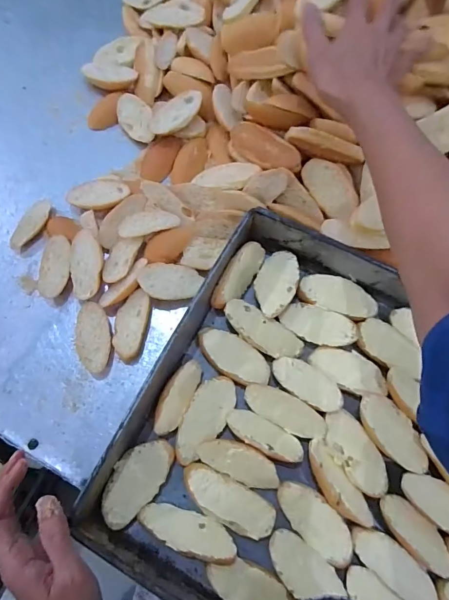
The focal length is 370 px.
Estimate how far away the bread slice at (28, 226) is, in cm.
47.3
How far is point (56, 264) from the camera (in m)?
0.439
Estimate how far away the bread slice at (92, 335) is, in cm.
42.6
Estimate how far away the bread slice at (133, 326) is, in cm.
42.9
